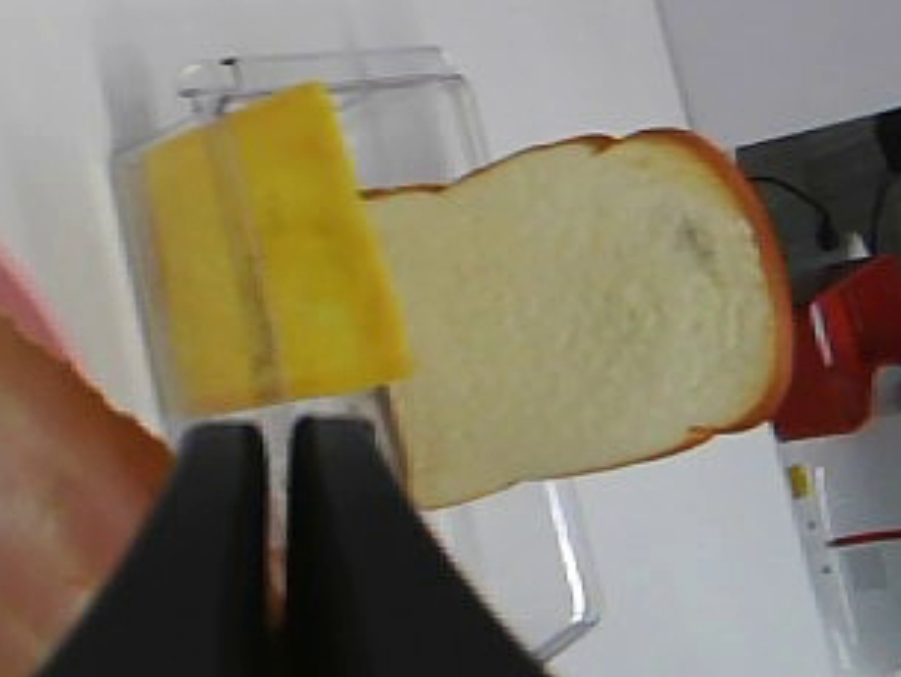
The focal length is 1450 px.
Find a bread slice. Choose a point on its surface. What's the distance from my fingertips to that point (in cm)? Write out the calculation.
Where the fingertips would meet: at (265, 526), depth ≈ 12.1 cm
Bread slice: at (589, 288), depth ≈ 45.5 cm
Forward = object depth - fingertip depth = 45.5 - 12.1 = 33.4 cm
Right of the fingertips ≈ 10.1 cm
Down from the fingertips ≈ 1.4 cm
Distance = sqrt(forward^2 + right^2 + down^2) = sqrt(33.4^2 + 10.1^2 + 1.4^2) = 34.9 cm
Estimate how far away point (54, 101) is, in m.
0.421
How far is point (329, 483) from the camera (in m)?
0.103
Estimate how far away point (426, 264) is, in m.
0.484
